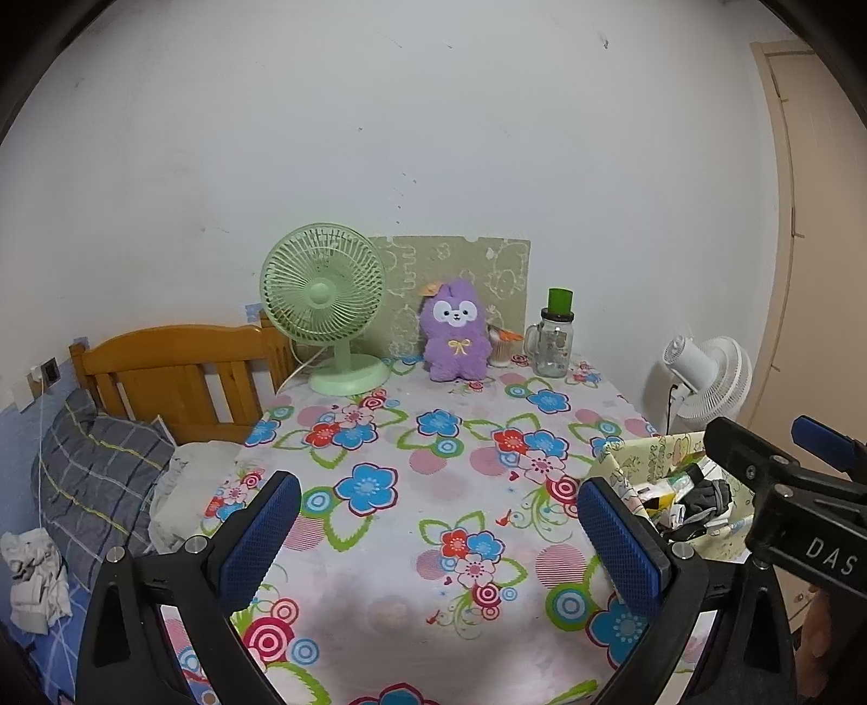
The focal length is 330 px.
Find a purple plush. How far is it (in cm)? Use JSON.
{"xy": [453, 314], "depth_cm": 68.3}
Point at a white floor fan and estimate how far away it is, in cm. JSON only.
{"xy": [715, 370], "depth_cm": 67.6}
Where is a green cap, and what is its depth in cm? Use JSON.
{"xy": [558, 297], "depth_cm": 64.3}
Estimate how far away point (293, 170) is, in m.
0.59
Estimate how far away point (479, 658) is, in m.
0.21
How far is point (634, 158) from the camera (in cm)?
61.6
